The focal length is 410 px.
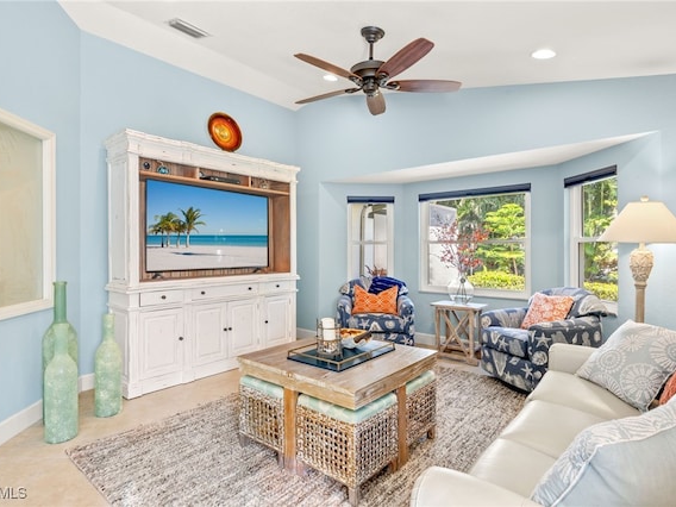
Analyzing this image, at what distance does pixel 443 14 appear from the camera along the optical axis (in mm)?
2436

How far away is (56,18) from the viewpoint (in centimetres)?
309

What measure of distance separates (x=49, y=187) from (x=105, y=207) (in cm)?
59

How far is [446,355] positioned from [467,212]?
71.4 inches

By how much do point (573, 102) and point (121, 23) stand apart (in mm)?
3989

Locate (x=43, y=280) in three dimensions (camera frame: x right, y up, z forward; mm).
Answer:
(-2259, -205, 3040)

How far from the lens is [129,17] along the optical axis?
11.2 feet

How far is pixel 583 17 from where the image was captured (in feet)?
7.59

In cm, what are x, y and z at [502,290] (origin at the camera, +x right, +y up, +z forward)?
(196, -45, 491)

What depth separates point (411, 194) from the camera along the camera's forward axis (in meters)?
5.53

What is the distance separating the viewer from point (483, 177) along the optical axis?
495cm

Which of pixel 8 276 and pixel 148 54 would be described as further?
pixel 148 54

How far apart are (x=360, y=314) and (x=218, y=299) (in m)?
1.64

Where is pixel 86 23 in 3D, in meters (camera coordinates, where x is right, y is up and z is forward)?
(-2.14, 1.96, 3.39)

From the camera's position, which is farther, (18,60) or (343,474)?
(18,60)

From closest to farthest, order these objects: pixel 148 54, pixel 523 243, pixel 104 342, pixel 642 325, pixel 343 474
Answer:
1. pixel 343 474
2. pixel 642 325
3. pixel 104 342
4. pixel 148 54
5. pixel 523 243

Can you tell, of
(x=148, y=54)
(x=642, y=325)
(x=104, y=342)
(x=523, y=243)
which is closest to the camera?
(x=642, y=325)

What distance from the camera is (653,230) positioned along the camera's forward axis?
2.93 meters

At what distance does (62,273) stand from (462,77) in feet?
12.3

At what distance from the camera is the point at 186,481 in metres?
2.15

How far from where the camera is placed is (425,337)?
5.33m

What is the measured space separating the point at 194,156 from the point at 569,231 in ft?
12.8
